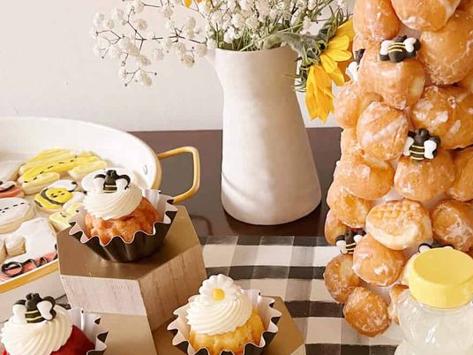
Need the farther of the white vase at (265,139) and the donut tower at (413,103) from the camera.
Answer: The white vase
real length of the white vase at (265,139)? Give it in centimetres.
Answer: Roughly 17.3 cm
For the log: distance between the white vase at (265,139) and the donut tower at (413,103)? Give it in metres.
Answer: Roughly 0.244 m
